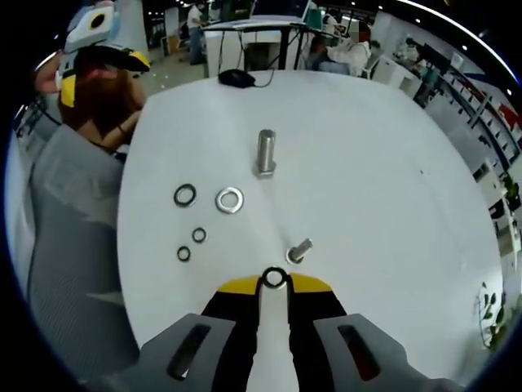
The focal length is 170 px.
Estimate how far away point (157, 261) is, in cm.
17.0
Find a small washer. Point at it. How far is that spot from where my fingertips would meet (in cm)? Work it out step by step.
Where the fingertips would meet: at (272, 278), depth ≈ 12.5 cm
Small washer: at (229, 191), depth ≈ 22.1 cm
Forward = object depth − fingertip depth = 22.1 − 12.5 = 9.6 cm
Right of the fingertips ≈ -5.3 cm
Down from the fingertips ≈ -7.1 cm
Total distance = √(forward² + right² + down²) = √(9.6² + (-5.3)² + (-7.1)²) = 13.1 cm
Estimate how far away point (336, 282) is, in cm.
17.3
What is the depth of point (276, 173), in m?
0.24
